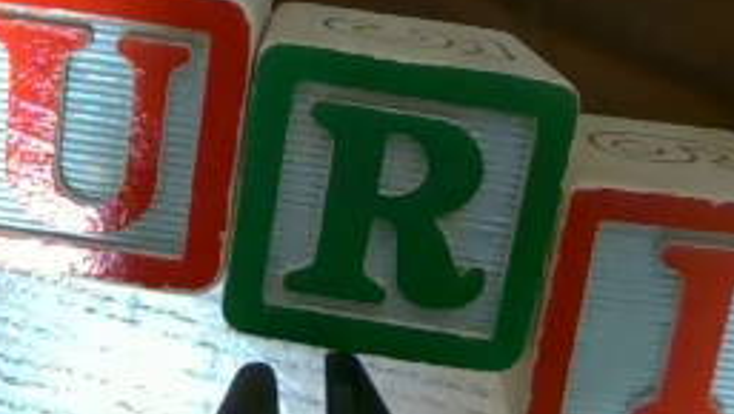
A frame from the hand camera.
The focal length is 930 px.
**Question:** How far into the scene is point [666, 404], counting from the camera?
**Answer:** 97 mm

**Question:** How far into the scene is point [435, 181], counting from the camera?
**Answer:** 88 mm

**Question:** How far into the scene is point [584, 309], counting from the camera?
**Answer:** 93 mm

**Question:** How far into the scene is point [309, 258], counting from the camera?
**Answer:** 90 mm

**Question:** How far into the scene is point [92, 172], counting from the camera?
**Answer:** 87 mm

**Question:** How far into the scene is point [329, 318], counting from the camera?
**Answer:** 92 mm

